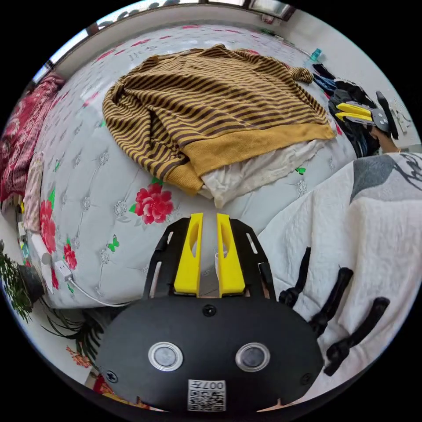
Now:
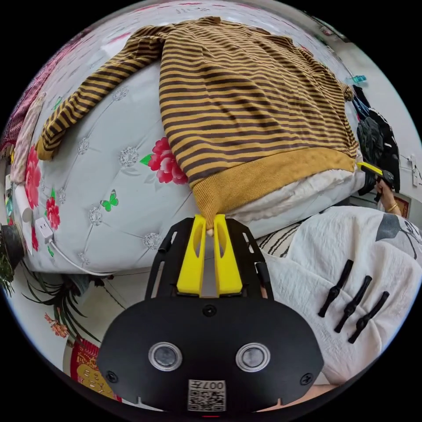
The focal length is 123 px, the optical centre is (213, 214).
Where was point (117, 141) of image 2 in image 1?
[110, 197]
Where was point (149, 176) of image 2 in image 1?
[137, 220]
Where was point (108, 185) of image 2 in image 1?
[110, 231]
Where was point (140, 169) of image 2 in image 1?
[130, 217]
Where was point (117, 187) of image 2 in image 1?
[116, 232]
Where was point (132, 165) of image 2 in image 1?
[124, 214]
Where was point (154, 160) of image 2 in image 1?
[138, 207]
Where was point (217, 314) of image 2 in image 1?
on the gripper
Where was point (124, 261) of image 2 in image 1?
[131, 291]
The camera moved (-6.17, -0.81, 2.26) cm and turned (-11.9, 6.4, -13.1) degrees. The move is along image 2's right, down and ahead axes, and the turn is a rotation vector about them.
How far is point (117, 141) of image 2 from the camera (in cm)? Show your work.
Match in image 1: (110, 197)
Lens distortion: too large to triangulate
Depth by eye ≈ 12.8 cm
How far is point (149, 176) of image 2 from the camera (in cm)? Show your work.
Match in image 1: (137, 220)
Lens distortion: too large to triangulate
Depth by eye ≈ 15.0 cm
